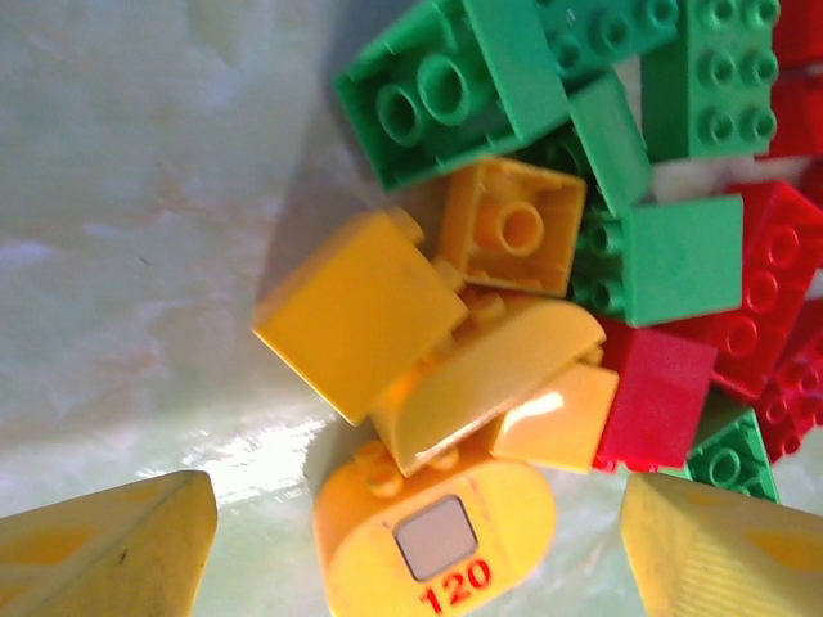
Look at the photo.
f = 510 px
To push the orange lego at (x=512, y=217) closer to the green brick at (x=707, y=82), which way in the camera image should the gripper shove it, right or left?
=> right
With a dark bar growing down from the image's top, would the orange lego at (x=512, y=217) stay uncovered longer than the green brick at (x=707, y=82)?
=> yes
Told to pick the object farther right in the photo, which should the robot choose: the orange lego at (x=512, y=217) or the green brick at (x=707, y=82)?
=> the green brick
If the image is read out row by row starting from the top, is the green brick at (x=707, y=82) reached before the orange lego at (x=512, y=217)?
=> yes
